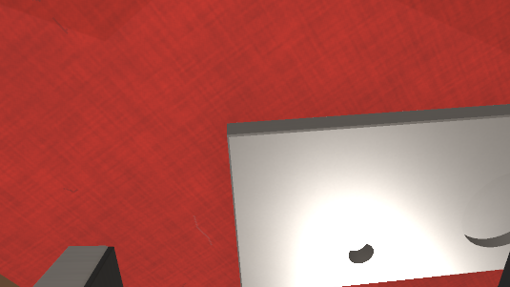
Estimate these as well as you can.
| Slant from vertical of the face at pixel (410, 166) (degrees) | 90 |
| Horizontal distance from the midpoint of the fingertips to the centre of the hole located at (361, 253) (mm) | 35 |
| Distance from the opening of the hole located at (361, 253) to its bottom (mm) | 6 |
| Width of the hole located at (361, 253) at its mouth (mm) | 9 |
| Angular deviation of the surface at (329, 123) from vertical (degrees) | 1 |
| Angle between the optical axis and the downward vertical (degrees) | 26 |
